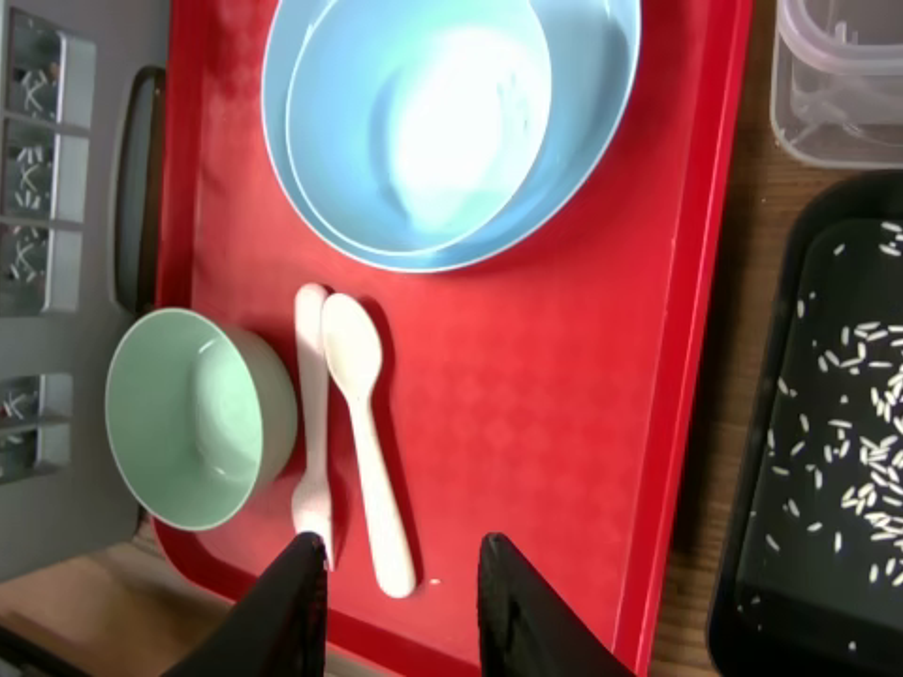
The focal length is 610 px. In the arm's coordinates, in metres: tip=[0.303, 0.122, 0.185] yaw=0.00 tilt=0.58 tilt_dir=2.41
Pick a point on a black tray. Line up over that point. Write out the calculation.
Black tray: at (796, 604)
Going straight down, the gripper lands at: (595, 397)
Error right in the picture ~ 0.078 m
Error up in the picture ~ -0.076 m
Picture right, in the arm's axes = (cos(yaw), sin(yaw)) = (cos(0.00), sin(0.00)) = (1.000, 0.000)
Picture up, in the arm's axes = (-sin(yaw), cos(yaw)) = (0.000, 1.000)
Move = error right * picture right + error up * picture up = 0.078 * (1.000, 0.000) + (-0.076) * (0.000, 1.000) = (0.078, -0.076) m
Goal = tip + move = (0.303, 0.122) + (0.078, -0.076) = (0.381, 0.046) m
Distance to move = sqrt(0.078**2 + (-0.076)**2) = 0.109 m
Lined up already (within 0.02 m)? 0.109 >= 0.02, so no
